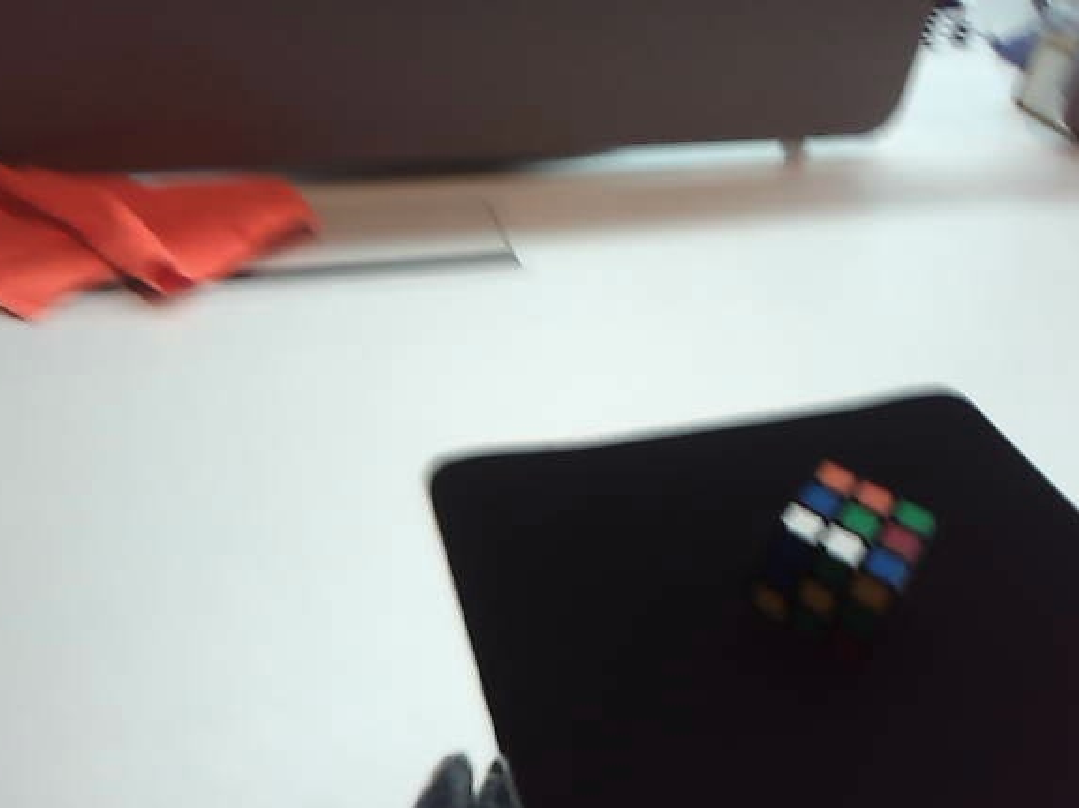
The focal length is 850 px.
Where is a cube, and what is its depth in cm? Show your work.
Location: (849, 544)
Opposite edges: (804, 630), (877, 484)
Size in pixels = √((877 - 804)² + (630 - 484)²) = 163 px
Real size ≈ 7.9 cm
Depth = focal length × real size / size in pixels = 850 × 7.9 / 163 = 41.2 cm
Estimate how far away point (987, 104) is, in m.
1.004
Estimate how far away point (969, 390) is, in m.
0.583
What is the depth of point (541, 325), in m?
0.598
